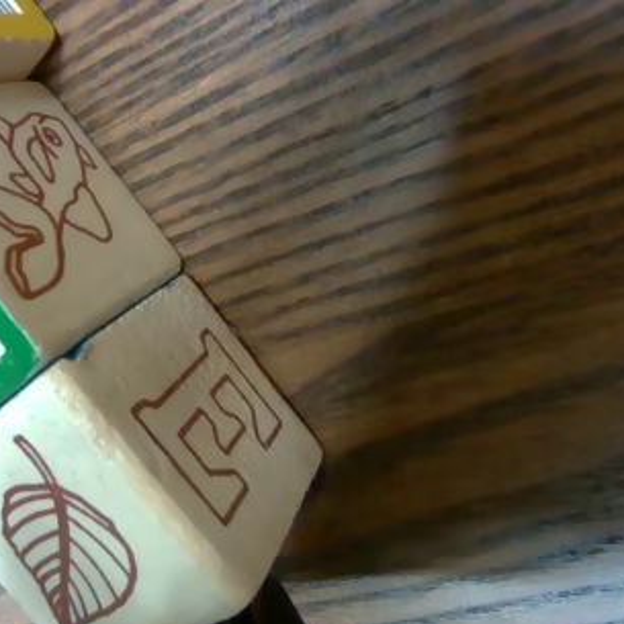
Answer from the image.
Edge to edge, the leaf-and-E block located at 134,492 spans 40 mm.
